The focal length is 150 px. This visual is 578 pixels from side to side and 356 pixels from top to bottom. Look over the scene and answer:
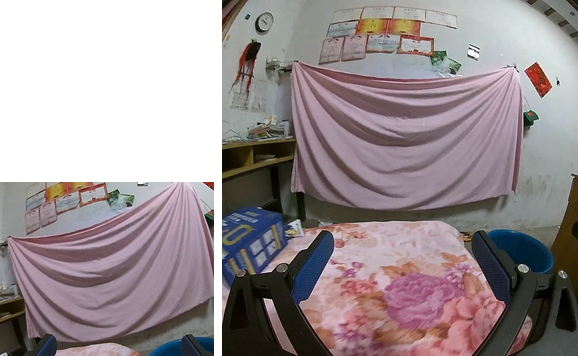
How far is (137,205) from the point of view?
3.960 feet

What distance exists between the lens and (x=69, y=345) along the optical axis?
1.293m

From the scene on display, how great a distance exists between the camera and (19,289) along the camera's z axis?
4.347 feet

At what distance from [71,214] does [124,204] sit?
49.9 cm

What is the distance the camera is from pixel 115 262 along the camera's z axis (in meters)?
1.188

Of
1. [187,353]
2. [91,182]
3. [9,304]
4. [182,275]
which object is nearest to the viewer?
[187,353]

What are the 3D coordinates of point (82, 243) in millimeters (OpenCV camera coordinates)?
(-205, -216, 1243)

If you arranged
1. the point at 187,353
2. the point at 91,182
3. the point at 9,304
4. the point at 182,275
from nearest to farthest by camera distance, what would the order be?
the point at 187,353, the point at 182,275, the point at 9,304, the point at 91,182

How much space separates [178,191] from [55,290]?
143.2 centimetres

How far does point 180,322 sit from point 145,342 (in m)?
0.363

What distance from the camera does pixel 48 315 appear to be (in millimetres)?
1197

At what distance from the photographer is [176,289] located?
1.071 metres

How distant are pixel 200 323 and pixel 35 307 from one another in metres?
1.539

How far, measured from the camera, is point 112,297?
1177 mm

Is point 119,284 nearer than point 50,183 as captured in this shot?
Yes

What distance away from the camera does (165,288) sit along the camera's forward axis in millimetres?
1085

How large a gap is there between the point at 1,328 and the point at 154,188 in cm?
207.2

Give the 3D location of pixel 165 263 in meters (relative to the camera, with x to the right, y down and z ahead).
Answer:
(0.462, -0.054, 1.116)

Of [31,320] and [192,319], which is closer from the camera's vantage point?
[192,319]

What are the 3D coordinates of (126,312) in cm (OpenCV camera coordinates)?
(15.2, 34.2, 113.2)

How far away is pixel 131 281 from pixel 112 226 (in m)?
0.484

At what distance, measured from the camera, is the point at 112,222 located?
47.79 inches

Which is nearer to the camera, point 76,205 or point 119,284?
point 119,284
